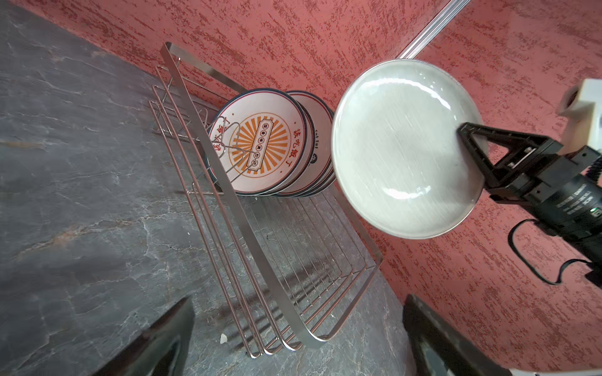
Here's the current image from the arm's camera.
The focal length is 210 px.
From the wrist cam's viewpoint, getting the tool on the small plate @ (264, 111) means going up.
The horizontal offset in the image from the tool tip to the small plate @ (264, 111) is 55 millimetres to the left.
Looking down the gripper's axis, the fingertips are behind the small plate @ (264, 111) by 324 millimetres.
